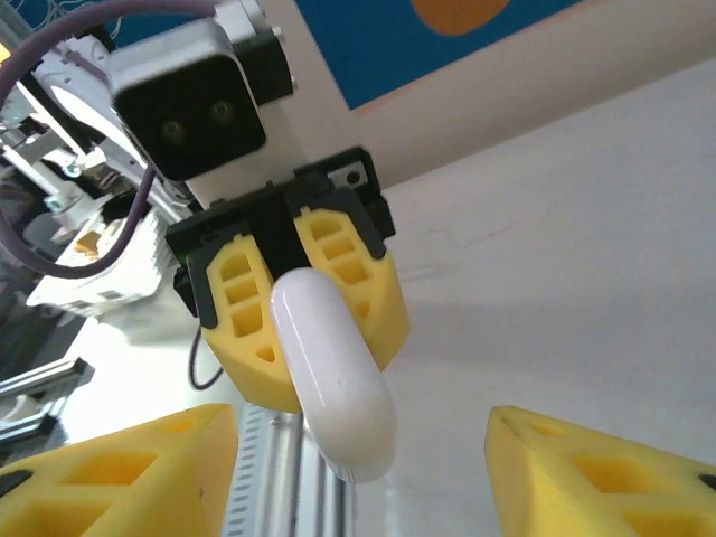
<question>Please tell me whether pixel 501,118 or pixel 386,518 is farther from the camera.</question>
<answer>Pixel 501,118</answer>
<question>Which is closer to the camera if you compare pixel 476,22 and pixel 59,84?</question>
<answer>Pixel 59,84</answer>
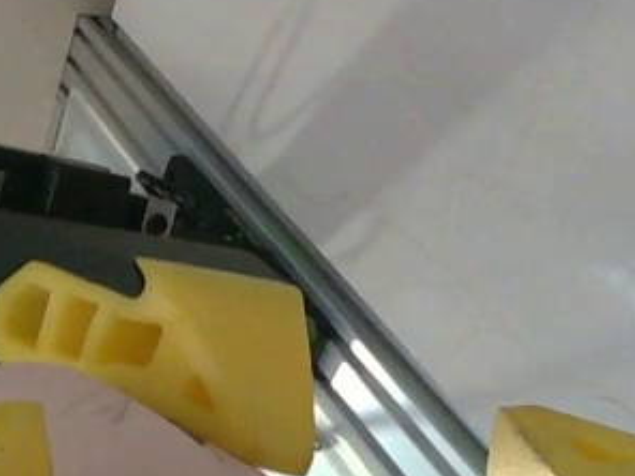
<question>Please tell me whether pixel 292,406 or pixel 481,236 is farther from the camera.</question>
<answer>Pixel 481,236</answer>
<question>Which is closer to the camera if you compare pixel 106,140 and pixel 528,215?</question>
<answer>Pixel 528,215</answer>
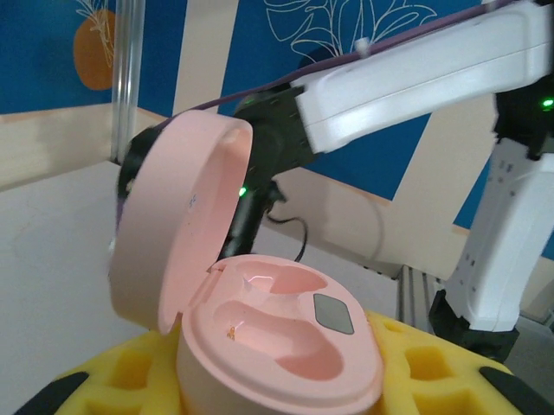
<question>Please tell me whether pixel 255,49 or pixel 407,370 is farther from the camera.</question>
<answer>Pixel 255,49</answer>
<question>Which is closer to the camera if you compare pixel 16,65 and pixel 339,134?</question>
<answer>Pixel 339,134</answer>
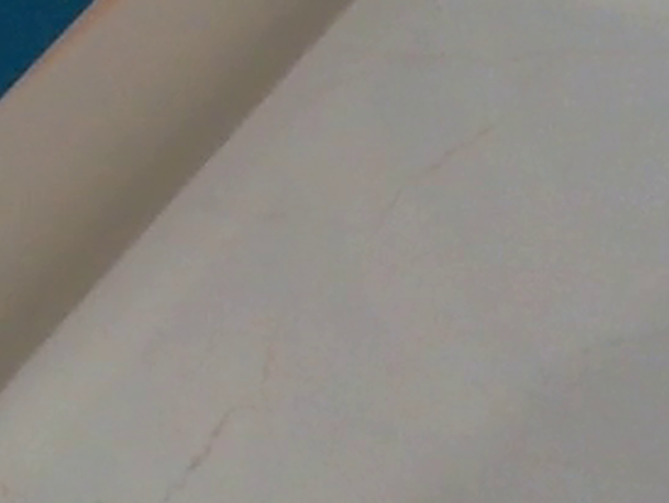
<question>Please tell me whether pixel 384,147 or pixel 333,330 is farther from the camera.</question>
<answer>Pixel 384,147</answer>
<question>Which is closer to the camera if you compare pixel 321,357 and pixel 416,69?</question>
<answer>Pixel 321,357</answer>
